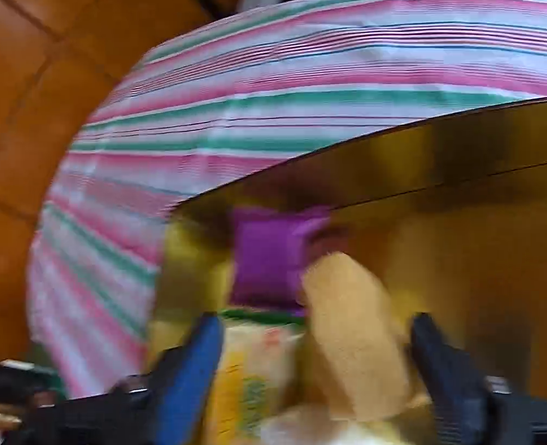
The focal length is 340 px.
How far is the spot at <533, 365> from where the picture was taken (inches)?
approximately 4.1 in

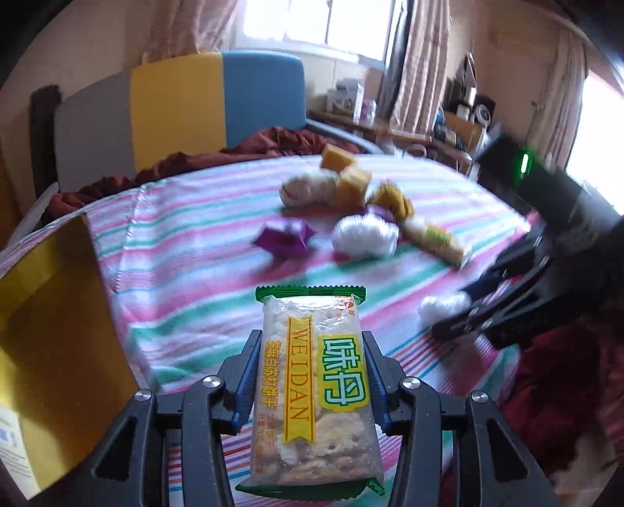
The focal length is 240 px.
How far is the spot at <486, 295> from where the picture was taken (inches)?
approximately 6.8 in

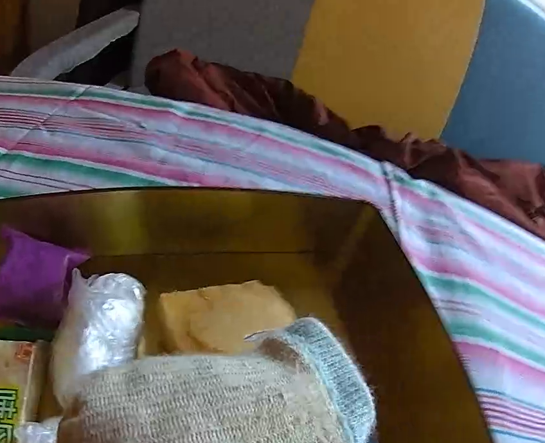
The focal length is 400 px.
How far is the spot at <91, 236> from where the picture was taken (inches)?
approximately 8.6 in

